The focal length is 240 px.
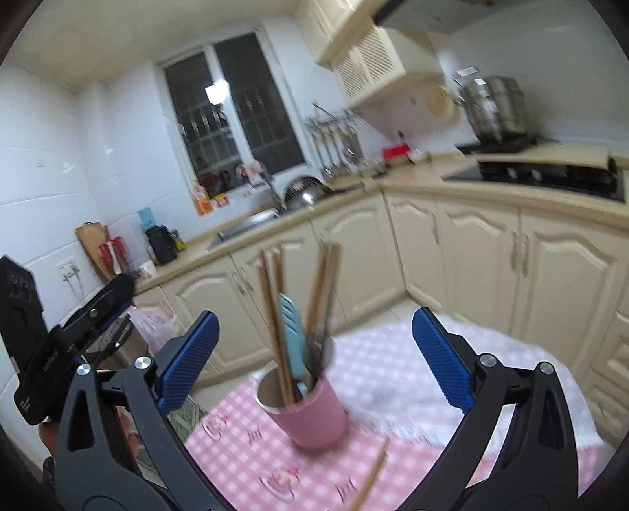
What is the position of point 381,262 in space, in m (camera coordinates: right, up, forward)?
(0.375, -0.119, 1.369)

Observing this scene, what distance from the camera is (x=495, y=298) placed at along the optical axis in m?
0.719

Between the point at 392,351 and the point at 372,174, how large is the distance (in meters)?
1.401

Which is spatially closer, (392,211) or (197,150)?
(392,211)

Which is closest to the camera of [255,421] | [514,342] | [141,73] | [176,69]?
[514,342]

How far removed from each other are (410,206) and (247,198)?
1094 mm

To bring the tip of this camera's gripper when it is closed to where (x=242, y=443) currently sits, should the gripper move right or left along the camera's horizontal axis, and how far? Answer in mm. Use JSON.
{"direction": "left", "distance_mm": 108}

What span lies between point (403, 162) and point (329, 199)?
0.745m

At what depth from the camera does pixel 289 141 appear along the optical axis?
1.710m

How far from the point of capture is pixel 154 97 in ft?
4.084

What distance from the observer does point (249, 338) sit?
4.120 ft

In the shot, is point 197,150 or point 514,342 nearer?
point 514,342

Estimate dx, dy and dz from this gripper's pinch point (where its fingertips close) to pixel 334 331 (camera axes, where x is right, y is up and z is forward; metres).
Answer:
(0.105, -0.497, 1.260)

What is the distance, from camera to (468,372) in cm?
6.3

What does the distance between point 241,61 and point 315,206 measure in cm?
138.8

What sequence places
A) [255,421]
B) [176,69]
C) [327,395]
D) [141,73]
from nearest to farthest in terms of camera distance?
[327,395] → [255,421] → [141,73] → [176,69]

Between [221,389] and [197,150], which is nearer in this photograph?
[221,389]

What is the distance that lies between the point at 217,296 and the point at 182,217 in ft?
2.362

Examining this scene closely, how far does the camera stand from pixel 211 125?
152.2cm

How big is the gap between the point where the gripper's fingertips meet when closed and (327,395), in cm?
15.0

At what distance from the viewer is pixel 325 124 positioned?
1.648 m

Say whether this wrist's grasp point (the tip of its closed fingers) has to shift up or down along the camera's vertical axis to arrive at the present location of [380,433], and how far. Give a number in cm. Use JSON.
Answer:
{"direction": "down", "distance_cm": 19.5}

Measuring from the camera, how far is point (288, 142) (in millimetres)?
1710

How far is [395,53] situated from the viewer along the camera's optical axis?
0.922 meters

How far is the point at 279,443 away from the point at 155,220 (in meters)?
1.666

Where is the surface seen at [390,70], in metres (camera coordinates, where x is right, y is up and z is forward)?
(0.401, 0.939, 1.039)

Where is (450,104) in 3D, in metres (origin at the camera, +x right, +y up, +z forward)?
(0.769, 0.788, 1.074)
